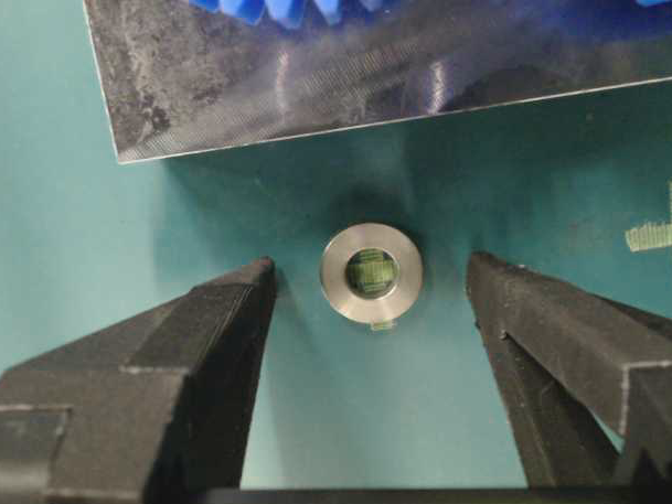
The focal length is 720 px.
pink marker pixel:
No pink marker visible.
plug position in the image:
Plug not visible.
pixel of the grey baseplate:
(308, 82)
